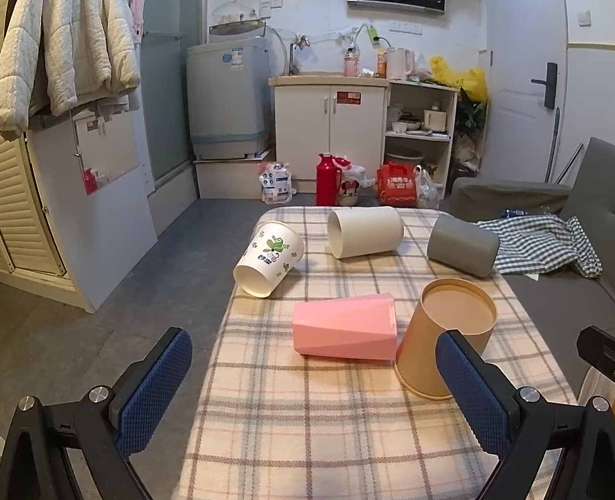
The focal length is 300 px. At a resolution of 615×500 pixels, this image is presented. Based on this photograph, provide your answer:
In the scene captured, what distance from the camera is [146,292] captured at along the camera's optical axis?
3.809 ft

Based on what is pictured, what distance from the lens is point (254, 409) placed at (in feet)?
0.79

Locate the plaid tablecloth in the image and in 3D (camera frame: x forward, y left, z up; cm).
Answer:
(348, 423), at (22.8, -3.6, -15.2)

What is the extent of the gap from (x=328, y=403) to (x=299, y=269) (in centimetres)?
21.5

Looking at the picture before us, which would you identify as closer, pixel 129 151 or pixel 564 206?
pixel 564 206

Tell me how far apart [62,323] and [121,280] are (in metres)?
0.38

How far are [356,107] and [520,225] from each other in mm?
1263

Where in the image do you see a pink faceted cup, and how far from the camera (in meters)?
[345, 326], 0.264 meters

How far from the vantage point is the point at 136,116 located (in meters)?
1.22

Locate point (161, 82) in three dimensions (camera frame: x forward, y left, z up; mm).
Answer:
(1397, 863, 980)

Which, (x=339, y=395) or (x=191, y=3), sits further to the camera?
(x=191, y=3)

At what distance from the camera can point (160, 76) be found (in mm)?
1371

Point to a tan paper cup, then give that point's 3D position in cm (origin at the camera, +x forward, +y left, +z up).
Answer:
(423, 353), at (23.2, -9.9, -8.9)

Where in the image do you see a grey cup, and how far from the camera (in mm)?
(461, 243), 388 mm

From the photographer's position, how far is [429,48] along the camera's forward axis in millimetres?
1728

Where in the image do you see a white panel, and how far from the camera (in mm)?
(108, 226), 1111 mm

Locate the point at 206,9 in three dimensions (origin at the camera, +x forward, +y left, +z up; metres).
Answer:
(1.674, 0.805, 1.875)

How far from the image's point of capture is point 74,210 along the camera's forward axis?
89.1 centimetres

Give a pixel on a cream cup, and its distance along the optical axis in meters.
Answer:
(365,231), 0.416 meters

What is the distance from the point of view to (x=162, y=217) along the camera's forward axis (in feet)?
5.32

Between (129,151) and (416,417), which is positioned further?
(129,151)

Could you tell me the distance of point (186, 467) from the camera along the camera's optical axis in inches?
7.26

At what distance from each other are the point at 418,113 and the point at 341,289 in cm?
196.9
